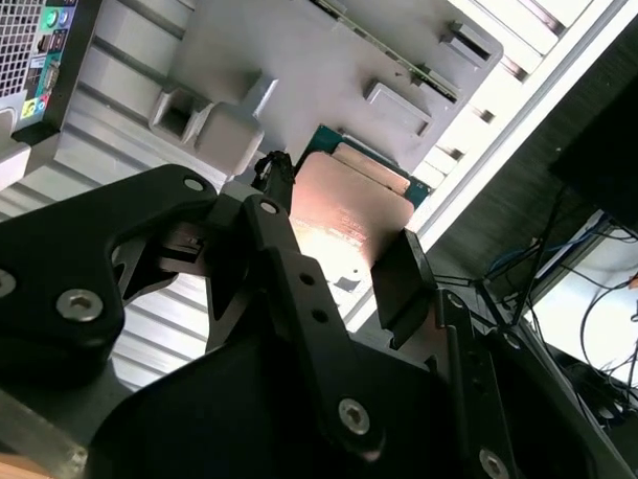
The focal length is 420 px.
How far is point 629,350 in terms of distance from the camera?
1.47m

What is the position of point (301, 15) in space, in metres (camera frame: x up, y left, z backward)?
(0.167, 0.013, -0.307)

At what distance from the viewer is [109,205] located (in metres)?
0.09

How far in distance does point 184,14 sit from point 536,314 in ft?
4.57

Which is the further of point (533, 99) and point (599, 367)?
point (599, 367)

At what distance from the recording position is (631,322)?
1.40 meters

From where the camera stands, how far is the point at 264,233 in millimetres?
101

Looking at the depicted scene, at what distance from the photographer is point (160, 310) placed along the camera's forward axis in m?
0.45

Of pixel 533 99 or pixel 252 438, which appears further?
pixel 533 99

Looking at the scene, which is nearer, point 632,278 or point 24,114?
point 24,114

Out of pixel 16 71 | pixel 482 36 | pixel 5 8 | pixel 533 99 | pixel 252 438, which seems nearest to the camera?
pixel 252 438

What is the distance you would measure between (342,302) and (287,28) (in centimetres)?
26.9

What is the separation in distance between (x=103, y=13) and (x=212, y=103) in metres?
0.10

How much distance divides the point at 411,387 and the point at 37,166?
1.171 ft

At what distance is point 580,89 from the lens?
1129 millimetres

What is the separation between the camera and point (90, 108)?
343 mm

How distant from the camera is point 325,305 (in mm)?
84

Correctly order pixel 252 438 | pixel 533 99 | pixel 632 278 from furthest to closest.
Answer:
pixel 632 278 > pixel 533 99 > pixel 252 438

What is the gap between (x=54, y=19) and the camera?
27.7cm

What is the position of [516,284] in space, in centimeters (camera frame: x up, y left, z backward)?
(-15.0, -64.8, -136.7)

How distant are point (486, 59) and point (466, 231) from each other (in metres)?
1.12

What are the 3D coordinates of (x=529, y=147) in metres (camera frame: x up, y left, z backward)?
(0.267, -0.616, -1.214)
